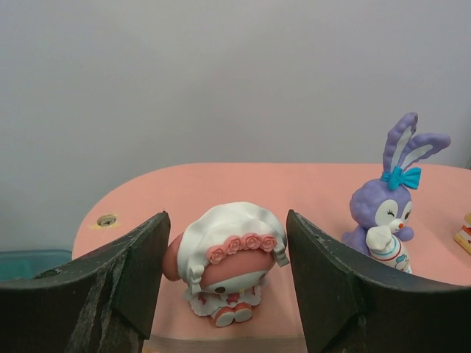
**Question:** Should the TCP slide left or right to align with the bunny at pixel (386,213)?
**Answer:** right

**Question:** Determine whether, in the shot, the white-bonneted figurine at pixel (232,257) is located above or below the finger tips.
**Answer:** below

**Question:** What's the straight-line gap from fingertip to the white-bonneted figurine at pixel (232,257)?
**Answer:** 3.6 centimetres

